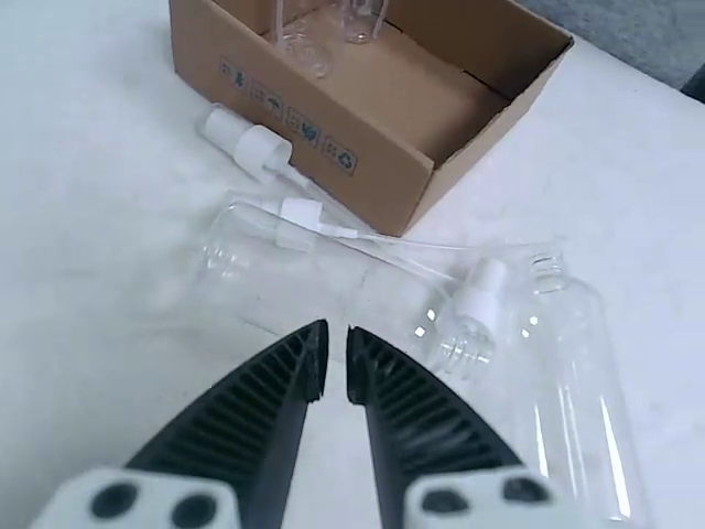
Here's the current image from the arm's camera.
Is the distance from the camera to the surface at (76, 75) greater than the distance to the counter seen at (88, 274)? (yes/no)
Yes.
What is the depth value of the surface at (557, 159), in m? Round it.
About 0.30m.
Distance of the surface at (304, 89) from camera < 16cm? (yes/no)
No.
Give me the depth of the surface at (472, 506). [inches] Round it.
About 3in.
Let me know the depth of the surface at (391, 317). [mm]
About 218mm.
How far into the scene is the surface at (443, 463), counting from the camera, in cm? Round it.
About 8cm.
